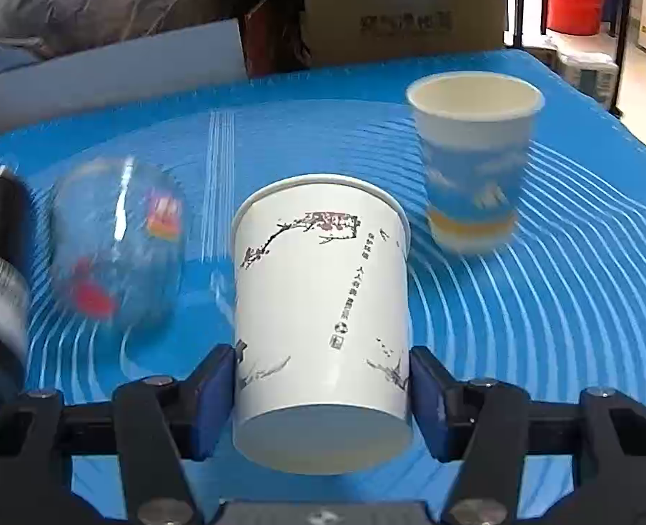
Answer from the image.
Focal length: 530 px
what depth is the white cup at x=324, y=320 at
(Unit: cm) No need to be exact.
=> The white cup at x=324, y=320 sits about 14 centimeters away.
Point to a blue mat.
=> x=643, y=298
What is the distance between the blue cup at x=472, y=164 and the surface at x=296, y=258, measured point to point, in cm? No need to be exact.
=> Just about 14 centimeters.
